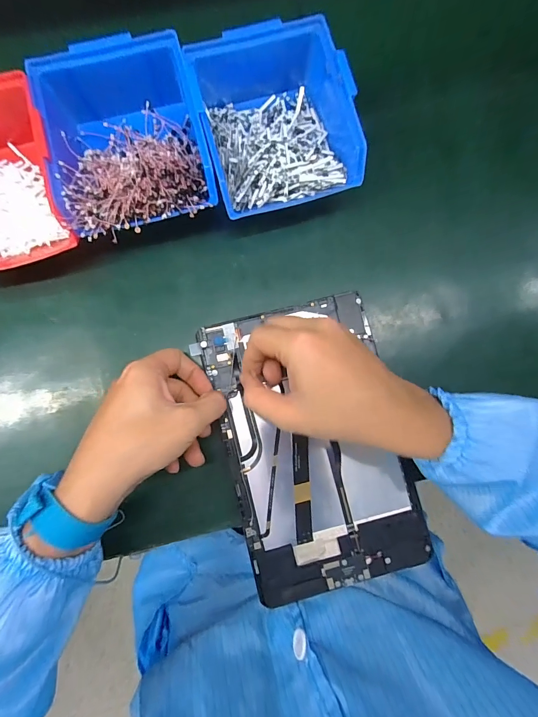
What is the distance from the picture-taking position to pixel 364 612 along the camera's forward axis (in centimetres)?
28.7

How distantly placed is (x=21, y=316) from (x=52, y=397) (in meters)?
0.08

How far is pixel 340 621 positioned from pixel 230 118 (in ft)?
1.48

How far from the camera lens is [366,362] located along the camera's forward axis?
24.5cm

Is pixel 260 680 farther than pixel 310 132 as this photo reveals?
No

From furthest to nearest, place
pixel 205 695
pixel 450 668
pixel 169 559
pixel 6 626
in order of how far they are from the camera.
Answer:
1. pixel 169 559
2. pixel 205 695
3. pixel 450 668
4. pixel 6 626

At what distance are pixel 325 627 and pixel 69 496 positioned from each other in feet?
0.73

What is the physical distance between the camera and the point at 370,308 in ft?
1.08

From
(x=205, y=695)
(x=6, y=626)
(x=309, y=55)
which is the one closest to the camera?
(x=6, y=626)

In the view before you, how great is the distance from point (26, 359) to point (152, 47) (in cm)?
27.8

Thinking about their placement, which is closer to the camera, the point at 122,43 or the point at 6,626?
the point at 6,626

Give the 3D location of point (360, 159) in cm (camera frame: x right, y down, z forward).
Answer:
(7.5, -16.3, 28.9)

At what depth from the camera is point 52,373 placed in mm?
316

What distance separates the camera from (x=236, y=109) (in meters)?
0.34

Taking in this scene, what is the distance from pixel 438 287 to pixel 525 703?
0.30m

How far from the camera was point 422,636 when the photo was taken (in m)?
0.26

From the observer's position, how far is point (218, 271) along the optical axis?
32.8cm

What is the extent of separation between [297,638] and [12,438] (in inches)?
11.50

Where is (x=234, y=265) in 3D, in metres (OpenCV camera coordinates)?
(-0.032, -0.087, 0.329)

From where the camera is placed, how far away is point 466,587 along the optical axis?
0.90 metres

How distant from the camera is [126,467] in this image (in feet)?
0.72

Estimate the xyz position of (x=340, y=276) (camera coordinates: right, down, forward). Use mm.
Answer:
(67, -77, 331)

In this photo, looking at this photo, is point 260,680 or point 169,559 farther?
point 169,559
